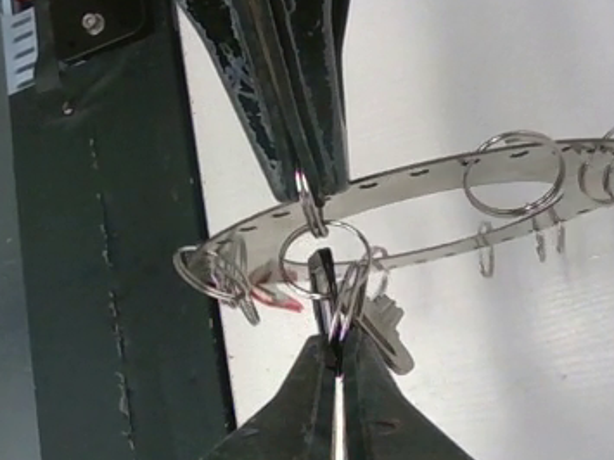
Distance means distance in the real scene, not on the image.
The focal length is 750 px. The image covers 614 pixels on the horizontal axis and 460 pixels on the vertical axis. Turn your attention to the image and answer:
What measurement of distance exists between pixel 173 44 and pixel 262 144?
1.140ft

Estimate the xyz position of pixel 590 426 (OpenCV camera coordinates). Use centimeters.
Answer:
(13.0, 9.0, 33.1)

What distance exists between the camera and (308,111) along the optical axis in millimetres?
138

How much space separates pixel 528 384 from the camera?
34.6 centimetres

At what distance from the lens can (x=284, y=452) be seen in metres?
0.086

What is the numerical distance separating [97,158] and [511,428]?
295 millimetres

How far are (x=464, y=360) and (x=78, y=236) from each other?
251mm

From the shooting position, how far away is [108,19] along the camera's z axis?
1.580 feet

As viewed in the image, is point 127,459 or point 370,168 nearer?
point 370,168

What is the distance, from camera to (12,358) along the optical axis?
0.474 metres

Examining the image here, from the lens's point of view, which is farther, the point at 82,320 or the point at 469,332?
the point at 82,320

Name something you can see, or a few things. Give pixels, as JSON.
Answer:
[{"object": "keyring", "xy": [431, 172]}]

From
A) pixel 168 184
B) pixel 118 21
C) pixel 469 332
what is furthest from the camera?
pixel 118 21

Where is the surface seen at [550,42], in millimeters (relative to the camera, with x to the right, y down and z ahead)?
(122, -93, 370)

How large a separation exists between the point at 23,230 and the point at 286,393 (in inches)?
16.45

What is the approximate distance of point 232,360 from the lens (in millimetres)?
411

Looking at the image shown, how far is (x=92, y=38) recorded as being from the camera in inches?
19.06

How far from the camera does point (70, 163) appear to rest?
0.482 m
